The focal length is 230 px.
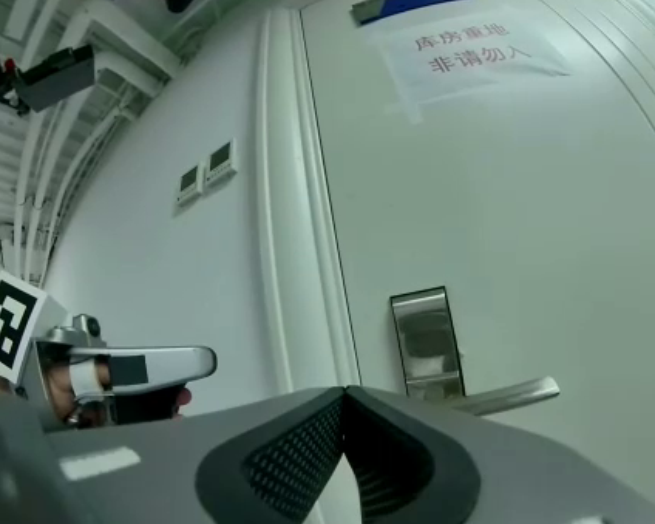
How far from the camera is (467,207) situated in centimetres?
26.3

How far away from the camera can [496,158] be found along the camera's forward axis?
25.2cm

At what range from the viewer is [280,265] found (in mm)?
340

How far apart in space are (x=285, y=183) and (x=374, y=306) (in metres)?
0.240

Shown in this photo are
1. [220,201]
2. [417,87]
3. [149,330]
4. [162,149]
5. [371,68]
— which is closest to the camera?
[417,87]

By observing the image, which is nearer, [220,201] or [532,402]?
[532,402]

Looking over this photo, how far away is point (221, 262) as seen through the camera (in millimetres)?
427

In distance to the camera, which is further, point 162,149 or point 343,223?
point 162,149

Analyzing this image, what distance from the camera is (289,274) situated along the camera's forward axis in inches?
13.21

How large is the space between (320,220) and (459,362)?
0.268 meters

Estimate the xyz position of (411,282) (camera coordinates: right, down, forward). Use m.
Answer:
(0.105, 0.025, 0.280)

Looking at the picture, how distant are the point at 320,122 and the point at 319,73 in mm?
144

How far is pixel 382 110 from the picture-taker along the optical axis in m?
0.336

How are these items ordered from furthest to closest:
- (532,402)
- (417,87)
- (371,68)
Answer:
(371,68) > (417,87) > (532,402)

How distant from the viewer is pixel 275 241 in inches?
13.77

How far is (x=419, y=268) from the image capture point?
0.278m

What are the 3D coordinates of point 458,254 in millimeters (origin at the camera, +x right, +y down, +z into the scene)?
(159, -11, 260)

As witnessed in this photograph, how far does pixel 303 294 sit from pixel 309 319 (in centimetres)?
3.6

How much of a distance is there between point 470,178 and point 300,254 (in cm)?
25.7

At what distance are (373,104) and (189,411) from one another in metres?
0.700

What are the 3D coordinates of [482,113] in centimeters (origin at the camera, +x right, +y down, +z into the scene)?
(21.9, -21.9, 26.6)

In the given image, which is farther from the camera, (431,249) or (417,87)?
(417,87)

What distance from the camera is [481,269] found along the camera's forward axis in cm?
24.5
